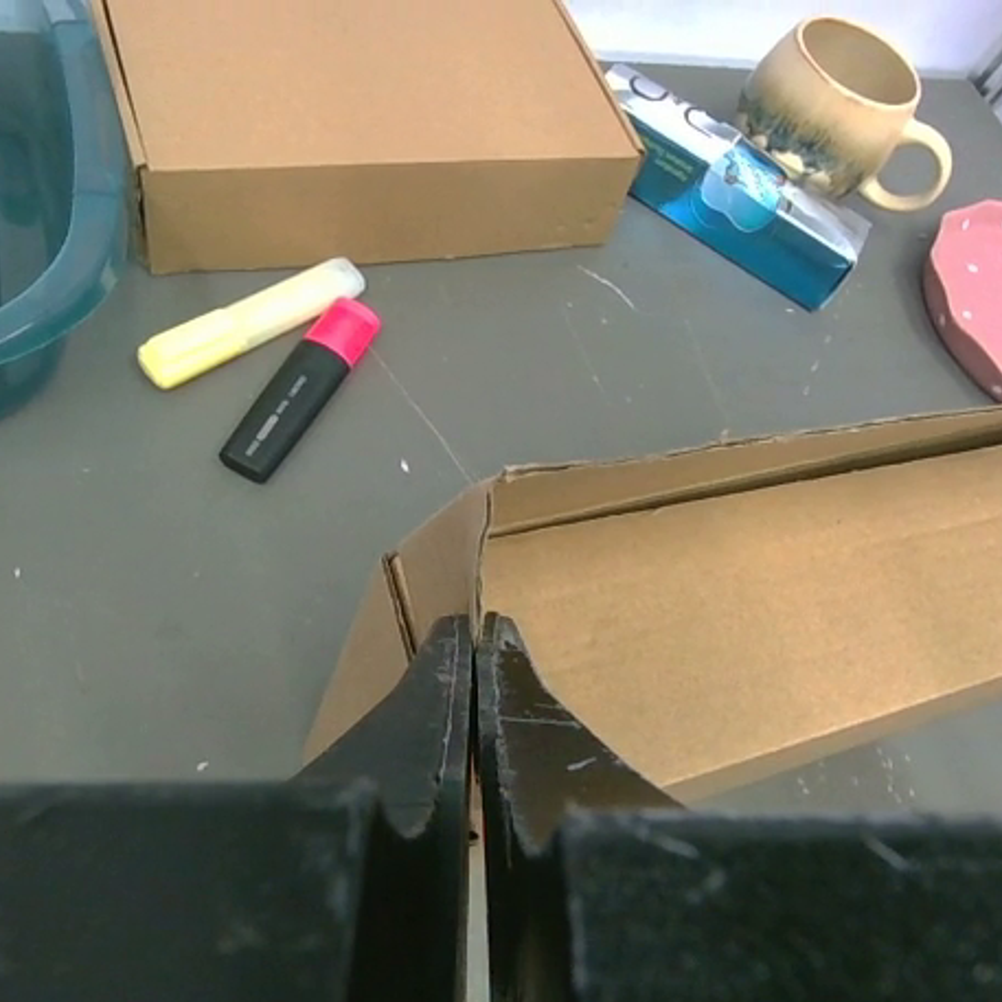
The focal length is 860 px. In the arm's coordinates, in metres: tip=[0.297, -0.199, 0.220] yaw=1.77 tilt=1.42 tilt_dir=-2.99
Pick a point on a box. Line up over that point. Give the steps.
Box: at (301, 132)
Going straight down, the gripper lands at: (334, 849)
Error right in the picture: about -0.052 m
Error up in the picture: about 0.302 m
Picture right, in the arm's axes = (cos(yaw), sin(yaw)) = (cos(1.77), sin(1.77)) = (-0.198, 0.980)
Picture up, in the arm's axes = (-sin(yaw), cos(yaw)) = (-0.980, -0.198)
Move = error right * picture right + error up * picture up = -0.052 * (-0.198, 0.980) + 0.302 * (-0.980, -0.198) = (-0.286, -0.111) m
Goal = tip + move = (0.297, -0.199) + (-0.286, -0.111) = (0.011, -0.310) m
Length of the move = sqrt((-0.286)^2 + (-0.111)^2) = 0.307 m
Already lined up (within 0.02 m)? 0.307 >= 0.02, so no
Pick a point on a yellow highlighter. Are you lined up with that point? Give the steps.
Yellow highlighter: at (200, 345)
Going straight down, the gripper lands at: (334, 849)
Error right in the picture: about -0.082 m
Error up in the picture: about 0.207 m
Picture right, in the arm's axes = (cos(yaw), sin(yaw)) = (cos(1.77), sin(1.77)) = (-0.198, 0.980)
Picture up, in the arm's axes = (-sin(yaw), cos(yaw)) = (-0.980, -0.198)
Move = error right * picture right + error up * picture up = -0.082 * (-0.198, 0.980) + 0.207 * (-0.980, -0.198) = (-0.187, -0.121) m
Goal = tip + move = (0.297, -0.199) + (-0.187, -0.121) = (0.110, -0.320) m
Length of the move = sqrt((-0.187)^2 + (-0.121)^2) = 0.223 m
Lined up (within 0.02 m)? 0.223 >= 0.02, so no
